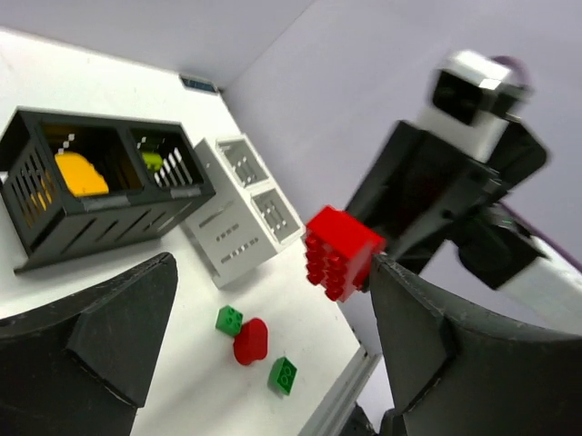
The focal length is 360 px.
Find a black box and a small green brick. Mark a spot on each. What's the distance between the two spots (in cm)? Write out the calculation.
Black box: pixel (61, 226), depth ≈ 30.4 cm
Small green brick: pixel (229, 322), depth ≈ 51.2 cm
Offset across the image ≈ 18.0 cm
Depth offset = 51.2 - 30.4 = 20.8 cm
Total distance = √(offset across the image² + depth offset²) = √(18.0² + 20.8²) = 27.5 cm
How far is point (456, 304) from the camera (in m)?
0.09
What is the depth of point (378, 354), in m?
0.80
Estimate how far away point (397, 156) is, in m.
0.27
